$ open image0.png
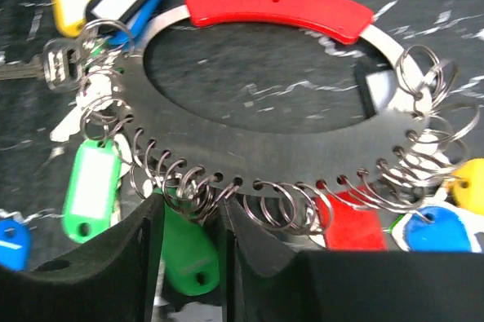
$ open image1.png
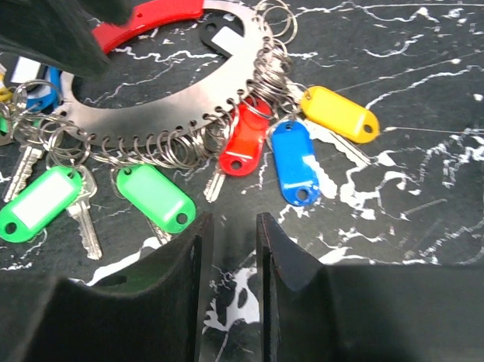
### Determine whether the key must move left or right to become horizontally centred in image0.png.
right

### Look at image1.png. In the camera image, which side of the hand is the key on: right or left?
left

